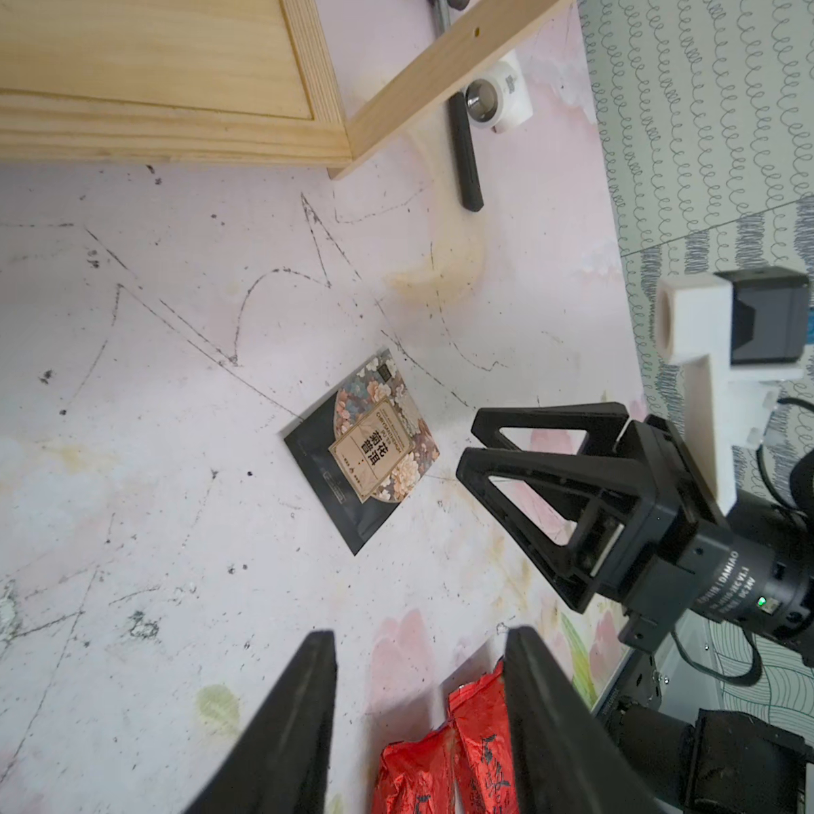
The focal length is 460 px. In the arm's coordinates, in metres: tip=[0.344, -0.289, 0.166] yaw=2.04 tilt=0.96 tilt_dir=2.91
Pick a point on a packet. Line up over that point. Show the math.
Packet: pixel (363, 448)
Where the gripper would land: (192, 573)
Gap right in the picture ~ 0.089 m
Gap up in the picture ~ 0.059 m
Picture right, in the arm's axes = (cos(yaw), sin(yaw)) = (cos(2.04), sin(2.04)) = (-0.452, 0.892)
Picture up, in the arm's axes = (-sin(yaw), cos(yaw)) = (-0.892, -0.452)
Move = gap right * picture right + gap up * picture up = 0.089 * (-0.452, 0.892) + 0.059 * (-0.892, -0.452) = (-0.093, 0.053) m
New position = tip + move = (0.344, -0.289) + (-0.093, 0.053) = (0.251, -0.236) m
Length of the move = sqrt((-0.093)**2 + 0.053**2) = 0.107 m
Already lined up (within 0.02 m)? 0.107 >= 0.02, so no
